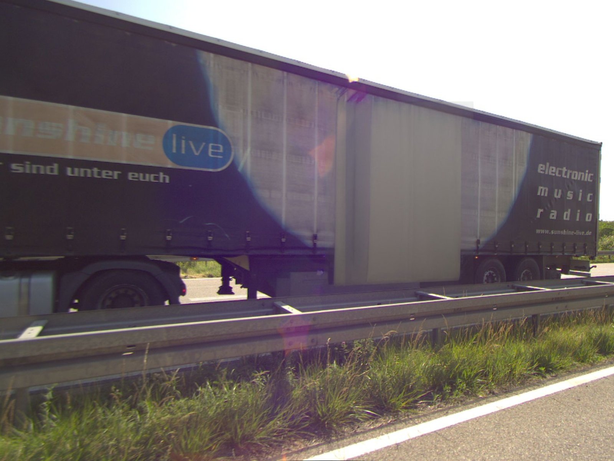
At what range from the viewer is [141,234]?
4.97 metres

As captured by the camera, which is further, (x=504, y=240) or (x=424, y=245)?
(x=504, y=240)

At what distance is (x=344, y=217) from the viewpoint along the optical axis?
6.29 metres

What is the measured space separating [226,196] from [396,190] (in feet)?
10.2

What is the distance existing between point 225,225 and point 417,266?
13.8 ft

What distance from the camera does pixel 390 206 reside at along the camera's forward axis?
6712mm

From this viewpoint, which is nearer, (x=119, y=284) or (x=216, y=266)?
(x=119, y=284)

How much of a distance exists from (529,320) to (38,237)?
6.85 metres

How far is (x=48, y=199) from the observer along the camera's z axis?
526 cm

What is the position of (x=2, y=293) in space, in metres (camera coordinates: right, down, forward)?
(-3.41, 0.68, 4.45)

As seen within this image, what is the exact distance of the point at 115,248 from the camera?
483cm

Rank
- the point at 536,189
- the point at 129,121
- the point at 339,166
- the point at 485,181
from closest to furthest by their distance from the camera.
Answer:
the point at 129,121 → the point at 339,166 → the point at 485,181 → the point at 536,189

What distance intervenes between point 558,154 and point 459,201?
150 inches

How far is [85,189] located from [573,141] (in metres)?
10.8

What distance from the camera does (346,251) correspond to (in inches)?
249

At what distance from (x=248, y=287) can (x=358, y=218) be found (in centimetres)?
217

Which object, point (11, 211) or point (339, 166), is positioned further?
point (339, 166)

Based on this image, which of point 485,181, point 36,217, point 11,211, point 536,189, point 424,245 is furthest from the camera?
point 536,189

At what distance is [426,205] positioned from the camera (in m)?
7.16

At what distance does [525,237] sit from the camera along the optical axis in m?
8.51

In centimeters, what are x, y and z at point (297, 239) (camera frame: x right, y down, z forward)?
(-13, 14, 590)

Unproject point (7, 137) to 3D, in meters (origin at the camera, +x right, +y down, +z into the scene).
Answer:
(-3.26, -0.97, 4.34)

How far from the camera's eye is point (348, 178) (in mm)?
6313
